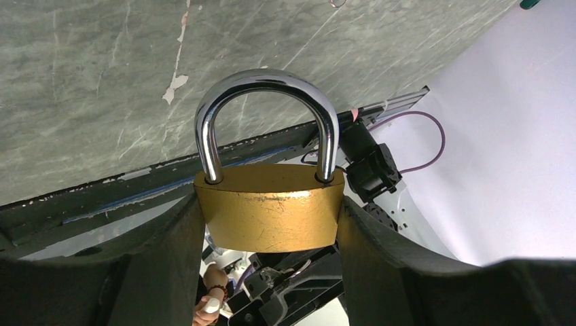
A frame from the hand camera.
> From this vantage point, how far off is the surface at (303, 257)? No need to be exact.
Maybe 9in.
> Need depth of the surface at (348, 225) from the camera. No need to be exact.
About 5in.
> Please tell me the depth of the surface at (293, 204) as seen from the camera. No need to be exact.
Depth: 5in.
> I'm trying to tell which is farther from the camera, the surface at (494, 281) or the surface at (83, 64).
the surface at (83, 64)
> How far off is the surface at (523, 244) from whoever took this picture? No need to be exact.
I'd estimate 26in.
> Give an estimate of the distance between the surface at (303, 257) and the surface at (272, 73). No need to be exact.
6in or so.
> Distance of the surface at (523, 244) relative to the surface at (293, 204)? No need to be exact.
Close to 31in.
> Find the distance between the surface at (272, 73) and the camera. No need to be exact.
Depth: 4in.
